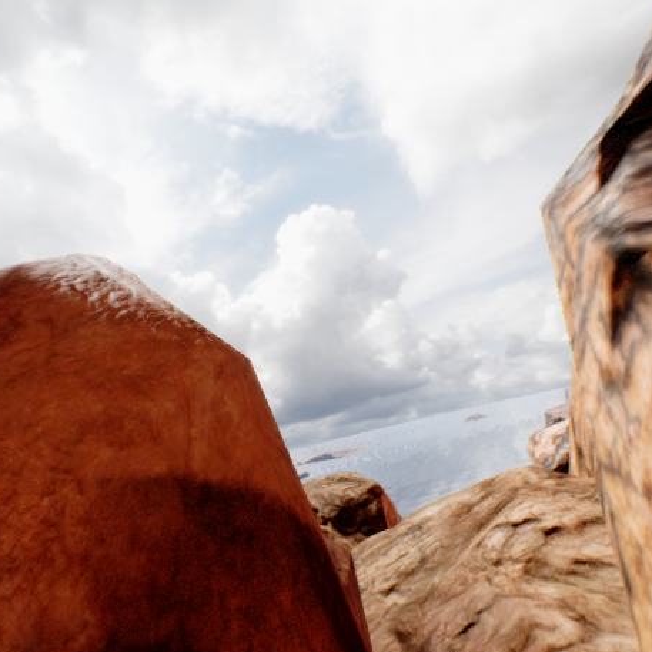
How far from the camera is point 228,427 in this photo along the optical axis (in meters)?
1.80

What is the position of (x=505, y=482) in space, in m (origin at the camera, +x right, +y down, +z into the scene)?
(5.94, 5.37, 15.85)

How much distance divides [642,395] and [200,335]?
6137 mm

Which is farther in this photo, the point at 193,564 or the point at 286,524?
the point at 286,524

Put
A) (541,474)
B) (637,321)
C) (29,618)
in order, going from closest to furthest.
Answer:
(29,618) < (637,321) < (541,474)

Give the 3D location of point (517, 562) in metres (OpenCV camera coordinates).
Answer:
(4.68, 5.96, 11.64)

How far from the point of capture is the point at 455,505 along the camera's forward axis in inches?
648

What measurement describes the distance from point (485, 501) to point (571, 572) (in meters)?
4.76

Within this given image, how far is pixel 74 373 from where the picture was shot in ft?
5.87

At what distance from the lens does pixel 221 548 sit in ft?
4.77

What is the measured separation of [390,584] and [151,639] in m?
15.3

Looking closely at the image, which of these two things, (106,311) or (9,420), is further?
(106,311)

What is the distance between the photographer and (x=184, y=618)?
125 cm

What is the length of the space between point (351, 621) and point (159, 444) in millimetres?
952

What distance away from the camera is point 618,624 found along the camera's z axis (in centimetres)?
794

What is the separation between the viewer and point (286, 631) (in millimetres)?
1374

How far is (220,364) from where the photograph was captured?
78.9 inches

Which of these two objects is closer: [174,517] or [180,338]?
[174,517]

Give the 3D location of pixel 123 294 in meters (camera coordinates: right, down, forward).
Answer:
(-1.09, -0.16, 2.35)

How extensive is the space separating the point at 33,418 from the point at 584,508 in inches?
559

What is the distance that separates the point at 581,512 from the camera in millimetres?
12414

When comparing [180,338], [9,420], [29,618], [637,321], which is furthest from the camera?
[637,321]

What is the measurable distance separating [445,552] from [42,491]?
48.8 ft
